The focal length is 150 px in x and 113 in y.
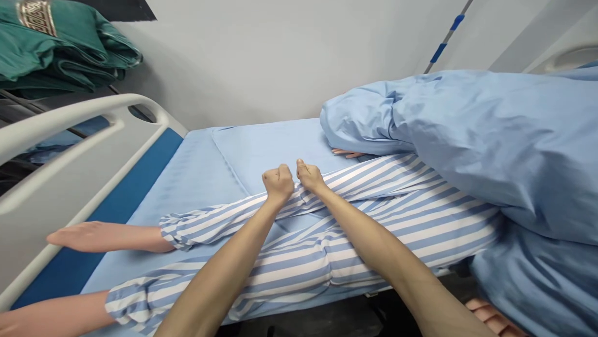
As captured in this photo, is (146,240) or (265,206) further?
(146,240)

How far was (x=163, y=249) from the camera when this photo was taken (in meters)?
0.36

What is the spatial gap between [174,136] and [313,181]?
753 mm

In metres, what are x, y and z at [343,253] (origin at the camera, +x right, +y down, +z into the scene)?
(0.085, 0.214, 0.278)

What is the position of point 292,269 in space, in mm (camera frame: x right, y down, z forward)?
(-11, 240, 266)

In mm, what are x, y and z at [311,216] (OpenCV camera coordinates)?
(38, 180, 422)

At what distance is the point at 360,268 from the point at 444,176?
31.5cm

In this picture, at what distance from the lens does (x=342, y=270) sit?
263mm

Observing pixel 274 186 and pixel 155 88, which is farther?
pixel 155 88

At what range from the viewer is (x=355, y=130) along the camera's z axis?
0.47 m

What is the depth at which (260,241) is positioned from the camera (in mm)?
251

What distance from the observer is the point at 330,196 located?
31.2 cm

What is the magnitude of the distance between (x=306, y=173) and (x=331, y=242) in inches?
7.78

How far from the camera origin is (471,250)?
0.853 ft

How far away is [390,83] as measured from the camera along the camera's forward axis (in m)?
0.45

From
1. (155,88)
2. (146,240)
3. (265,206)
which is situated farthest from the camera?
(155,88)

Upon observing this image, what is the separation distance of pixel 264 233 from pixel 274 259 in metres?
0.09

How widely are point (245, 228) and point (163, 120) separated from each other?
0.77 metres

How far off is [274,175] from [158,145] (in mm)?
618

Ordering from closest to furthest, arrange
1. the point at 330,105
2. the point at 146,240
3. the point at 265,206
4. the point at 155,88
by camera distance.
the point at 265,206
the point at 146,240
the point at 330,105
the point at 155,88

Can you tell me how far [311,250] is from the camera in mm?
292

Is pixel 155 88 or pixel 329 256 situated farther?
pixel 155 88

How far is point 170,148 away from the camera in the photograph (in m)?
0.70
